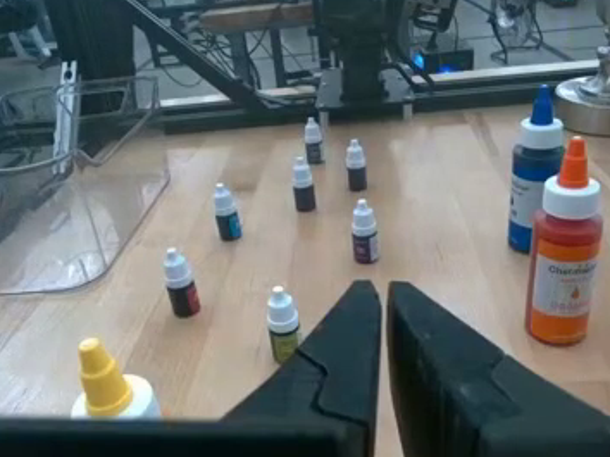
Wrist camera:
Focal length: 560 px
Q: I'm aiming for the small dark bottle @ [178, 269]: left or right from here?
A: Left.
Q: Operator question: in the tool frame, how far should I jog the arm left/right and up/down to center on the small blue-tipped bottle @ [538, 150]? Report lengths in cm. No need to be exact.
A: 13 centimetres right and 3 centimetres down.
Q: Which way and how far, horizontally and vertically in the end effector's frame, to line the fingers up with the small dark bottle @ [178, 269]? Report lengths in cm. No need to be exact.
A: 11 centimetres left and 10 centimetres down.
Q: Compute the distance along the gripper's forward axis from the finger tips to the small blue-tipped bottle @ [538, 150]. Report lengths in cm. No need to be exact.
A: 28 centimetres.
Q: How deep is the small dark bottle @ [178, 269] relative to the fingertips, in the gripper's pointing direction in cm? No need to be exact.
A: 24 centimetres.
